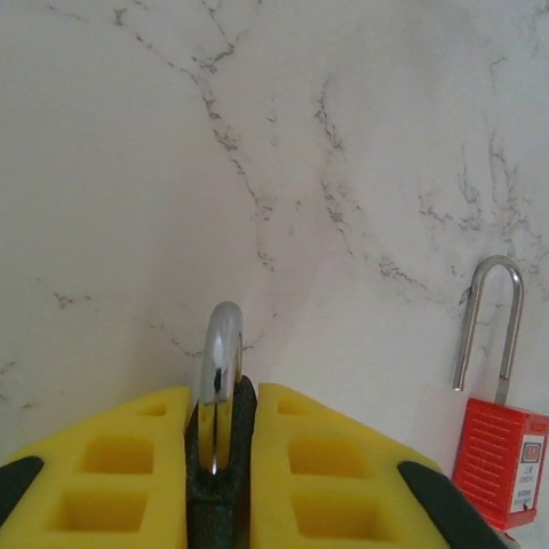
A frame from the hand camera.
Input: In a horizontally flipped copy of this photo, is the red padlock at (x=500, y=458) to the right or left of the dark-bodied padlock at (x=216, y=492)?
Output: left
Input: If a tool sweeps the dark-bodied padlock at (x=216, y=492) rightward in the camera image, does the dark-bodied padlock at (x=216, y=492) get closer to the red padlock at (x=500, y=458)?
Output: yes
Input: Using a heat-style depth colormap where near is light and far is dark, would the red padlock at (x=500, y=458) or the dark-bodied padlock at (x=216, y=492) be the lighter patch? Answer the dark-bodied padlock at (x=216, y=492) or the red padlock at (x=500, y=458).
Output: the dark-bodied padlock
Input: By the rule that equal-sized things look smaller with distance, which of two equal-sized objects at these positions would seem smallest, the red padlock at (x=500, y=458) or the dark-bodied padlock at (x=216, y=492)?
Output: the red padlock
